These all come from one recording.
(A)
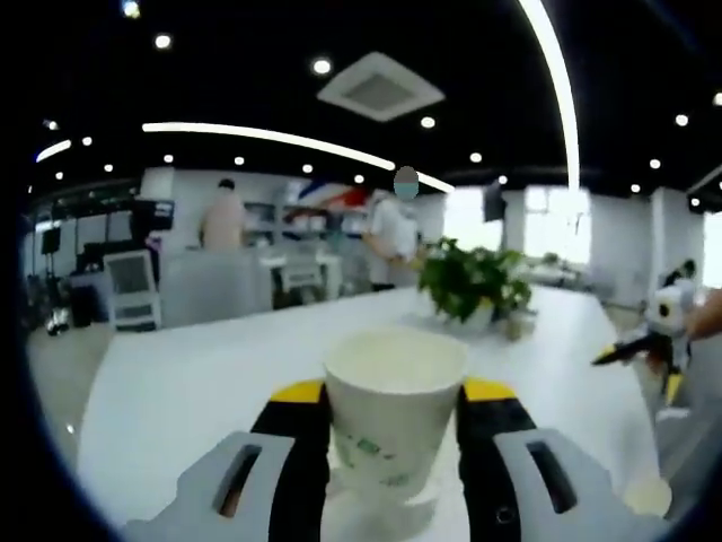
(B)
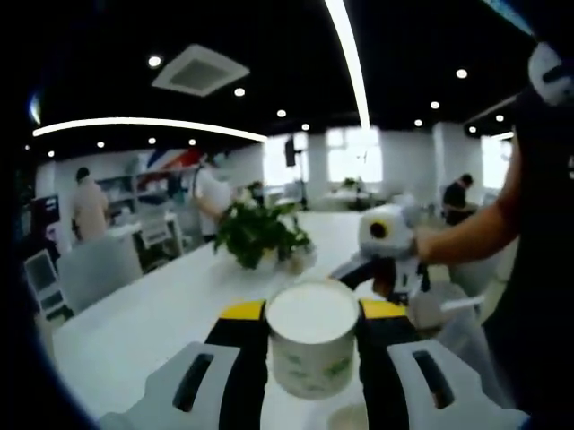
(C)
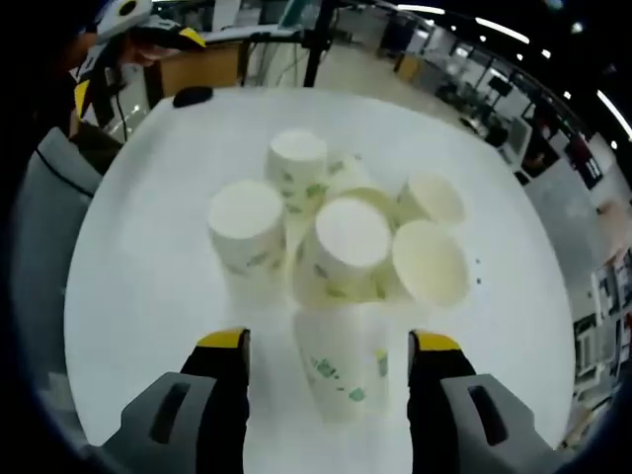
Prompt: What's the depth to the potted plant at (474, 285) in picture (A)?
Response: 62.4 cm.

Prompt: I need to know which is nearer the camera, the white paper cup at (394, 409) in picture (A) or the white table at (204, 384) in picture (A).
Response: The white paper cup.

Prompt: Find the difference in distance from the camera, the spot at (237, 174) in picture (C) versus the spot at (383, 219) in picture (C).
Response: 9.6 cm.

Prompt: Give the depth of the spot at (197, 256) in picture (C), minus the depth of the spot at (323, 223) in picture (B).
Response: -140.2 cm.

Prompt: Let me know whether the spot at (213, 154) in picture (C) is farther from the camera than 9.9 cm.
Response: Yes.

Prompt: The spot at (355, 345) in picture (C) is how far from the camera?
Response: 11.3 cm.

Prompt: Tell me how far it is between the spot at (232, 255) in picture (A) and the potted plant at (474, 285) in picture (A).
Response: 85.8 cm.

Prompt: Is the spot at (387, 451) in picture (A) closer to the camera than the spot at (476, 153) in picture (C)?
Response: Yes.

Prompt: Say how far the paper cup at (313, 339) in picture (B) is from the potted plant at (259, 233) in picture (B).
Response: 63.3 cm.

